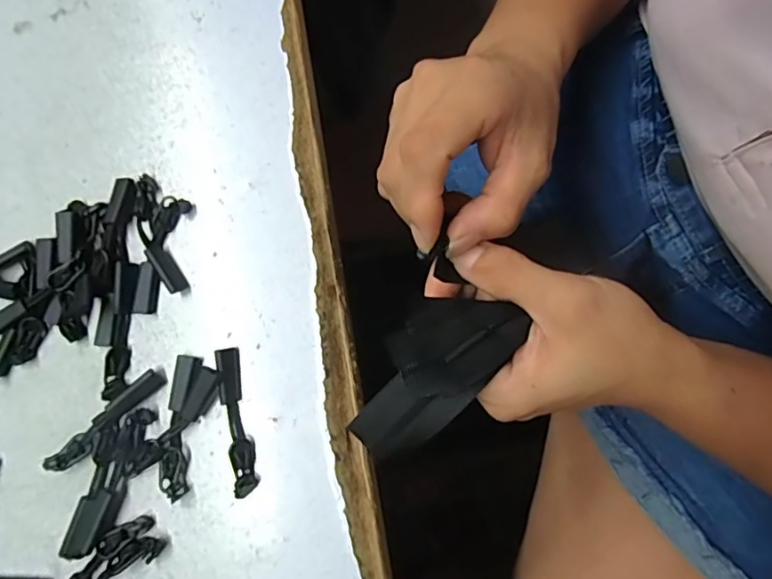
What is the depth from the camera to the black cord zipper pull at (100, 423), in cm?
23.2
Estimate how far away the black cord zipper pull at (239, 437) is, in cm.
23.2
